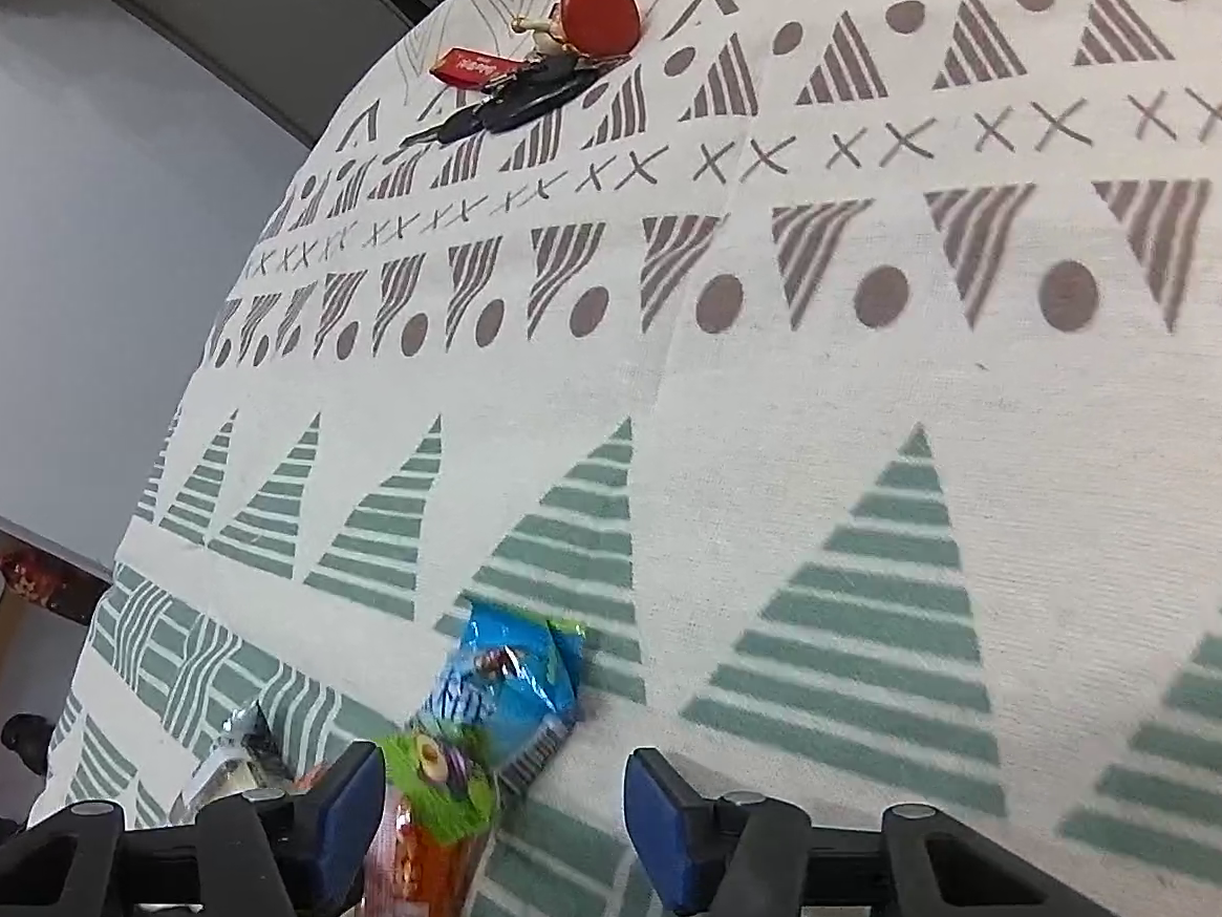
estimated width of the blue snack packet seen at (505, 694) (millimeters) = 33
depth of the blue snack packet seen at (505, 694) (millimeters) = 173
